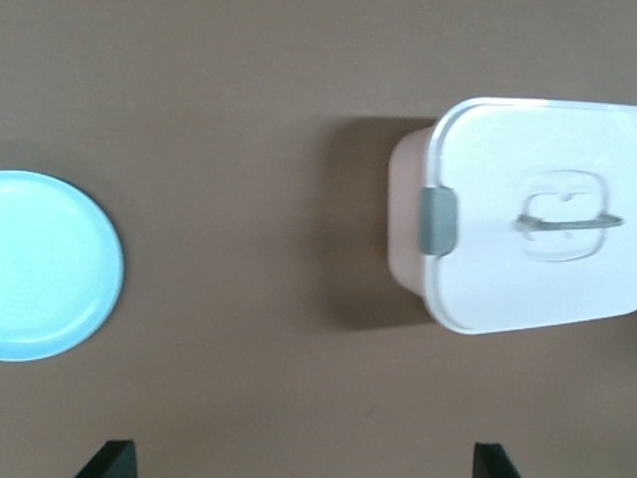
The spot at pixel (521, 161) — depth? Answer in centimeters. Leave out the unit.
57.2
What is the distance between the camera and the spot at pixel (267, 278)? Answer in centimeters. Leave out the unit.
65.8
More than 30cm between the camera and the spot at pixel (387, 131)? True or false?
true
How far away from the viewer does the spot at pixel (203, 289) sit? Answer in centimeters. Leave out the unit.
63.5
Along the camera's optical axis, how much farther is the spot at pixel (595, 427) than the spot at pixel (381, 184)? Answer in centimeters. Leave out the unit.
16.2
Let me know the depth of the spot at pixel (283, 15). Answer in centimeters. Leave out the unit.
63.2
